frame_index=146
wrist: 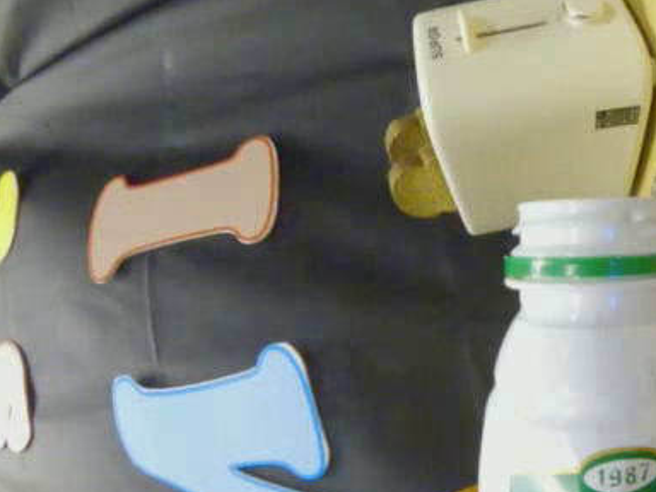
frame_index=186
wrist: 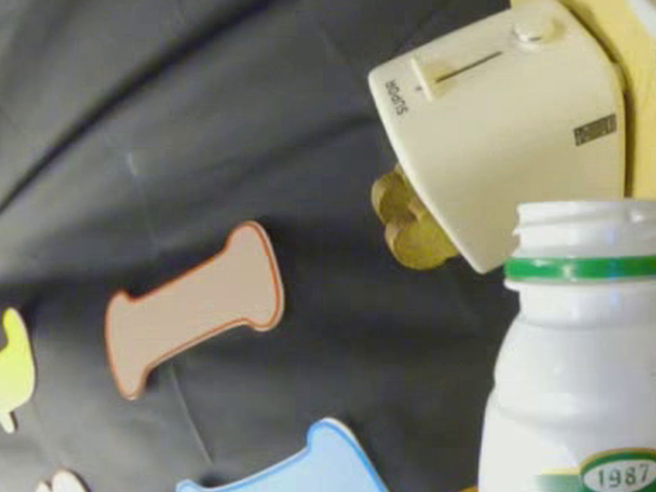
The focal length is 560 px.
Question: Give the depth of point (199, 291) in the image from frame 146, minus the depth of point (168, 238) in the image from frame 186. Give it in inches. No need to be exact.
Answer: -5 inches

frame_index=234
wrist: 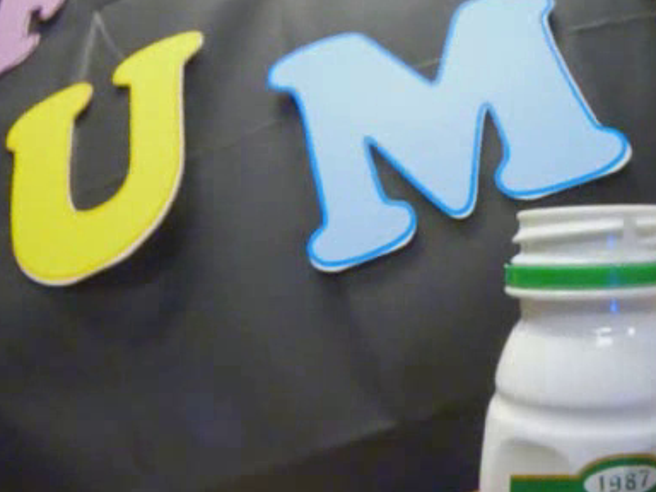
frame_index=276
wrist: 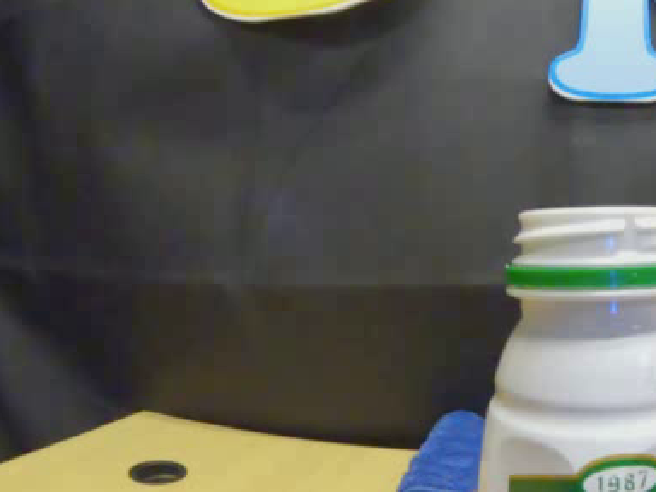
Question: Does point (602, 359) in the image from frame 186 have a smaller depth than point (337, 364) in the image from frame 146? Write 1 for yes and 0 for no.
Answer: 1

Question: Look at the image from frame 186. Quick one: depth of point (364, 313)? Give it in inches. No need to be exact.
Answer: 24 inches

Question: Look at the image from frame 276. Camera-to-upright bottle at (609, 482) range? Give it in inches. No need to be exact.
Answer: 3 inches

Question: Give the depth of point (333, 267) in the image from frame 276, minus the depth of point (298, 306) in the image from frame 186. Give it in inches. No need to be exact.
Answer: -5 inches

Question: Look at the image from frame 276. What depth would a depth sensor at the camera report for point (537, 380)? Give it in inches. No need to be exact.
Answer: 4 inches

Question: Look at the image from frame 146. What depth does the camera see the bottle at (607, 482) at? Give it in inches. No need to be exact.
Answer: 3 inches

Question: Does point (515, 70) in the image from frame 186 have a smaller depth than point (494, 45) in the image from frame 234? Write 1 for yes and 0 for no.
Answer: 1

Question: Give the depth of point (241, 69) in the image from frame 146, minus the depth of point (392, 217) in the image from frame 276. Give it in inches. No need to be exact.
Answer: 11 inches

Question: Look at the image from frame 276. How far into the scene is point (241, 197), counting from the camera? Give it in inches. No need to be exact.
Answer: 22 inches

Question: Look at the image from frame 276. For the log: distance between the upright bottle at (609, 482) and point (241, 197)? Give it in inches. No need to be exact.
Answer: 20 inches

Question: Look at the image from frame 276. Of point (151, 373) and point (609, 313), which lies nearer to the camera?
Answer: Point (609, 313)

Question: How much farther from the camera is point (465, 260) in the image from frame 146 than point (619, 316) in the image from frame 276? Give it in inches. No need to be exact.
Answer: 19 inches

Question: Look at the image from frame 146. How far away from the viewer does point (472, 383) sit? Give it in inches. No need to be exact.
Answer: 21 inches

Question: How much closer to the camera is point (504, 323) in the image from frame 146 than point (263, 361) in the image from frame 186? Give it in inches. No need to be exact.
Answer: 5 inches

